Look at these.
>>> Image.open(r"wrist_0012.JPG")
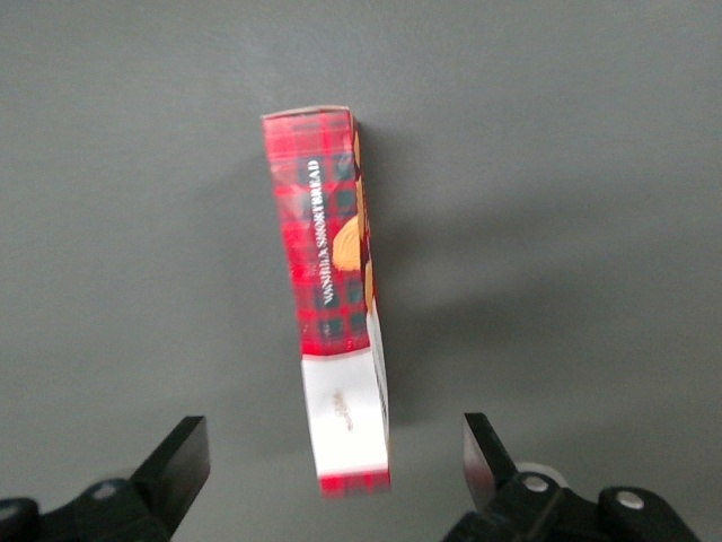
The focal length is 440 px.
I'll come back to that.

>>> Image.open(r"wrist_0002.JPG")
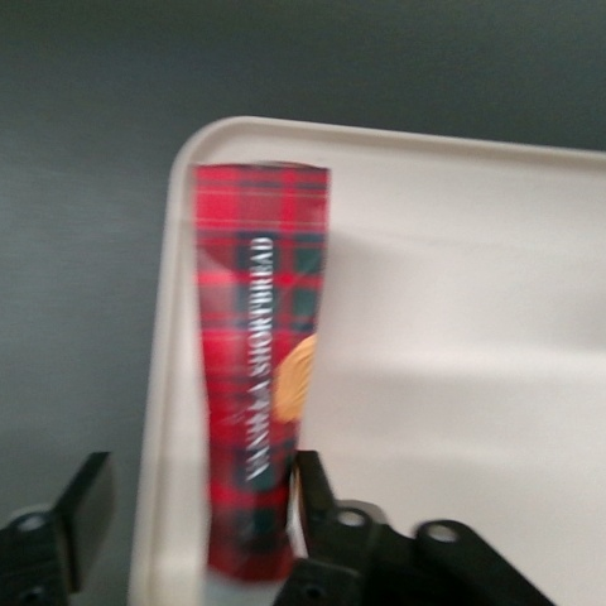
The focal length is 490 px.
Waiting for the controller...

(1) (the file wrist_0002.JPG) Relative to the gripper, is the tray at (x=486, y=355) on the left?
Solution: No.
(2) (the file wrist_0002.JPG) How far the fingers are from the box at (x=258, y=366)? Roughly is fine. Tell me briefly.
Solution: Approximately 0.05m.
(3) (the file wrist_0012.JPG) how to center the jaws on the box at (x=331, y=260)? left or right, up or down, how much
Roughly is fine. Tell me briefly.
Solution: Roughly 0.00m to the left and 0.05m up.
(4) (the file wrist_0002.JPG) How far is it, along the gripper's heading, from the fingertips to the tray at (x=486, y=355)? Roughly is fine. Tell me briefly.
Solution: Around 0.09m forward.
